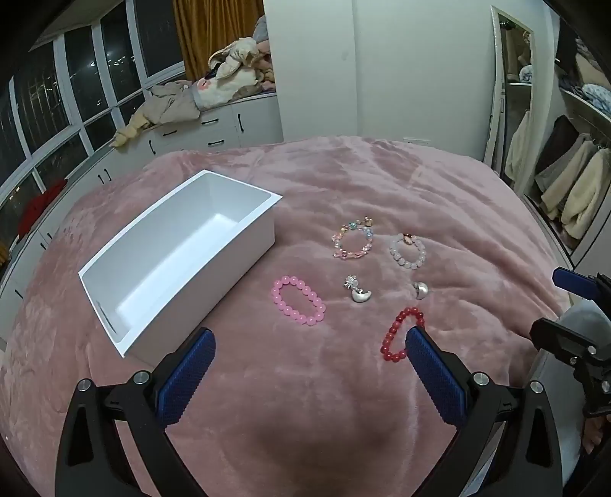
Prompt: For this image, determine the depth of point column 216, row 409. Measure in m.
Response: 0.220m

Prompt: Which one's further back, point column 341, row 177 or point column 296, row 337?
Response: point column 341, row 177

Prompt: Camera distance of point column 202, row 312? Measure in m.
Response: 0.288m

Prompt: how far is it point column 316, row 85 to point column 341, row 177
Measure in m.
Response: 0.764m

Prompt: depth from camera for point column 115, row 174
Measure in m.
Response: 1.308m

Prompt: Taking depth into account, what's the distance between point column 296, row 337 and point column 216, row 409? Measure in m.
Response: 0.136m

Prompt: Determine whether point column 316, row 85 or point column 170, row 343 is closer to the camera.
Response: point column 170, row 343

